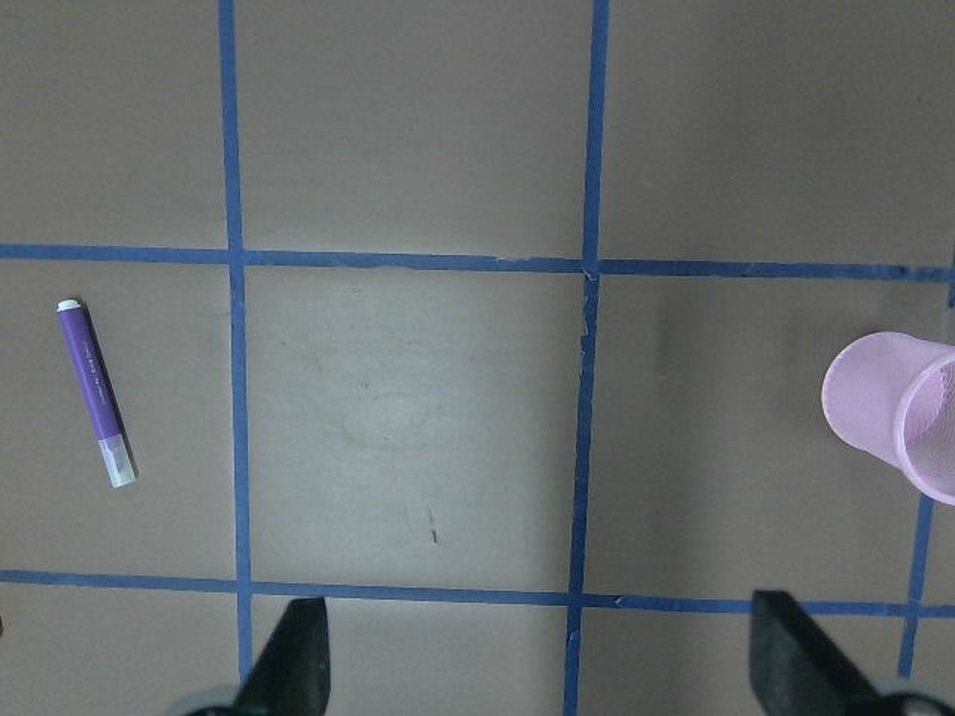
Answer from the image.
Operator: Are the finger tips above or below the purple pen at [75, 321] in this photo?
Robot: Below
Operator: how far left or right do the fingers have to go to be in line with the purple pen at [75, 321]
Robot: Left by 0.293 metres
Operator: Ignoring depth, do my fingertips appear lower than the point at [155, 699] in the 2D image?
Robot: Nope
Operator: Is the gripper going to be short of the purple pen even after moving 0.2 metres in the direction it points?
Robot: Yep
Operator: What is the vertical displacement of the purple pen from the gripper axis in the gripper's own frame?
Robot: Up by 0.049 metres
